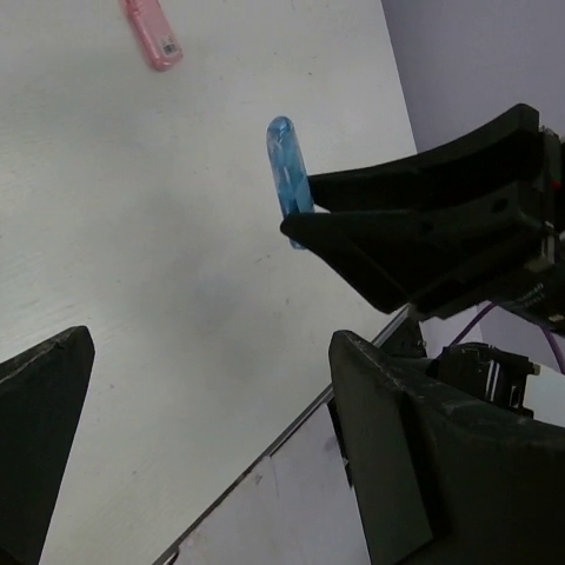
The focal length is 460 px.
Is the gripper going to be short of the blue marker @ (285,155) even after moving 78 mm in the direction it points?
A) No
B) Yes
B)

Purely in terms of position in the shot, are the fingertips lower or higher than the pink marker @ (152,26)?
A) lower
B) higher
A)

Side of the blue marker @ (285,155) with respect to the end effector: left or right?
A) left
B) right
B)

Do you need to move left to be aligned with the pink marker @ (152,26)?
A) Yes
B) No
A)

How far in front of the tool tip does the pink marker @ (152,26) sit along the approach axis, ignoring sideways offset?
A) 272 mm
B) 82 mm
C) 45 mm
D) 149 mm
A)

